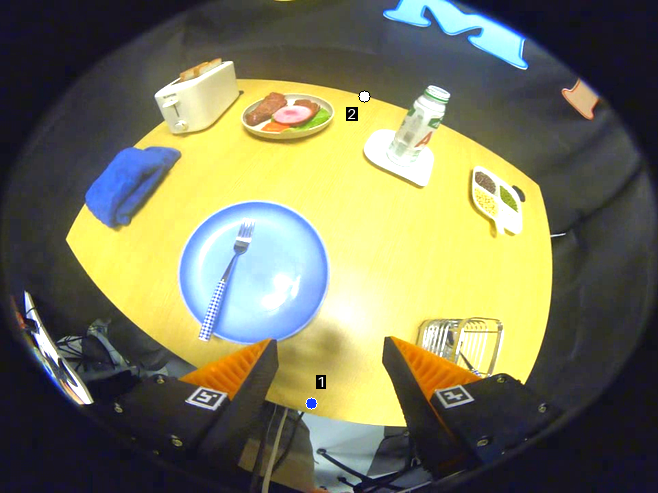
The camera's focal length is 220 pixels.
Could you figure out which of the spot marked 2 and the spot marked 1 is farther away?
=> spot marked 2
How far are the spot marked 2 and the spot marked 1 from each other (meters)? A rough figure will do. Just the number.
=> 0.83
